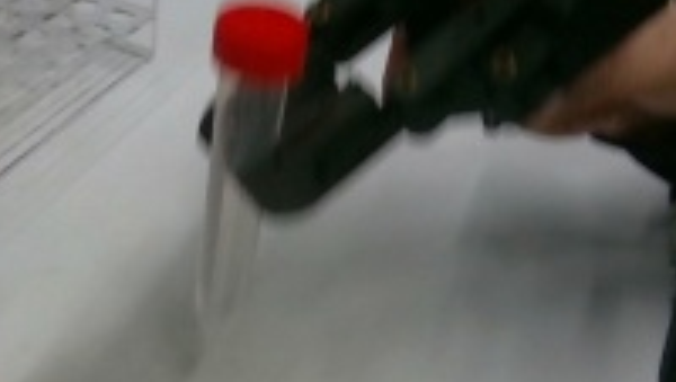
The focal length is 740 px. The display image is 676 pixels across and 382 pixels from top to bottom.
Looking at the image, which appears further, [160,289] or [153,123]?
[153,123]

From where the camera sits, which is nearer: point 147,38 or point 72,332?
point 72,332

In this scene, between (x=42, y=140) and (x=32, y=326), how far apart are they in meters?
0.120

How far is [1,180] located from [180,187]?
0.284ft

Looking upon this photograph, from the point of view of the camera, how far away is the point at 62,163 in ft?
1.163

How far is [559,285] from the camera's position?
0.352 m

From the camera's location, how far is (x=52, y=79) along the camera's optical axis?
395 mm

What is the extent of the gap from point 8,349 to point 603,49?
225mm

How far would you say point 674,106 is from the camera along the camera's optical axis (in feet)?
0.791

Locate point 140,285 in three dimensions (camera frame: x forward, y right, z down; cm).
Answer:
(30.4, -8.4, 4.0)

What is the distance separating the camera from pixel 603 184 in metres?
0.422

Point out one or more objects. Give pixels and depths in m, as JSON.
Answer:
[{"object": "held tube", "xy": [248, 160], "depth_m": 0.182}]

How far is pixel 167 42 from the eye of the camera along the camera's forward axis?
46.4cm

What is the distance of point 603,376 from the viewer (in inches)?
12.34

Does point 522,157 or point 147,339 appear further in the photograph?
point 522,157

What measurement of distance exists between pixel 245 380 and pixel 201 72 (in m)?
0.226

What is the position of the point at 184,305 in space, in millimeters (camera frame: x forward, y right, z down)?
(299, -64, 48)

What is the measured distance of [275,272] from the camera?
325 millimetres
